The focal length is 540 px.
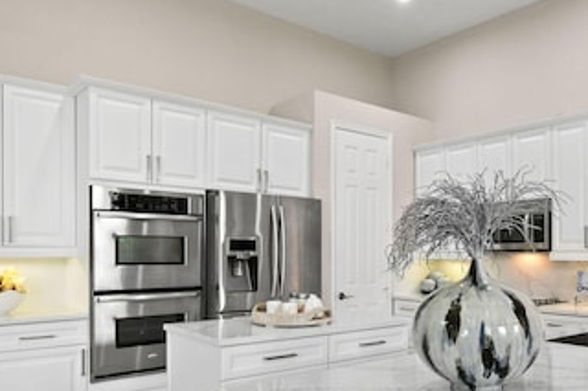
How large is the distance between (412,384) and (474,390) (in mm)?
210

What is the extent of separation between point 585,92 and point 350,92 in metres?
2.47

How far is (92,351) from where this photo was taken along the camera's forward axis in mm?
3734

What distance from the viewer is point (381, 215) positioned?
5144 mm

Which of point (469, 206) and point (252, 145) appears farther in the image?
point (252, 145)

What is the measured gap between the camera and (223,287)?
415cm

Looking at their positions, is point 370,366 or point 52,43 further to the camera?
point 52,43

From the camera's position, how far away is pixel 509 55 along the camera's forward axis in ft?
16.2

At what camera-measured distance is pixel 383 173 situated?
5181mm

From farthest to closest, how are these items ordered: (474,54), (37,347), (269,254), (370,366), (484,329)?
(474,54)
(269,254)
(37,347)
(370,366)
(484,329)

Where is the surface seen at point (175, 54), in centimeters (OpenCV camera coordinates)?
(-91, -113, 496)

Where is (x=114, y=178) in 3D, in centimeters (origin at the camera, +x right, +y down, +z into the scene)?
(-115, -8, 398)

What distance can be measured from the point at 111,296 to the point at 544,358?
2.96 metres

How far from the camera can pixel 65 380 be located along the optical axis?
367cm

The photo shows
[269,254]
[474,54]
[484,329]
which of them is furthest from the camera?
[474,54]

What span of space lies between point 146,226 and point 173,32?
183cm

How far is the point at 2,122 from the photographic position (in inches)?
157

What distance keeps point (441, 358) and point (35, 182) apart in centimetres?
348

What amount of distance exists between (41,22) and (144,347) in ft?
7.88

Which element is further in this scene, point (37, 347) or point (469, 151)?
point (469, 151)

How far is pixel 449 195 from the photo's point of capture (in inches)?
52.5

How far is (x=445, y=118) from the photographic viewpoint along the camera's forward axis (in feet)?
18.3

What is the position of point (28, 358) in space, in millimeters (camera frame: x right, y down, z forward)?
(-1580, 1023, 3587)
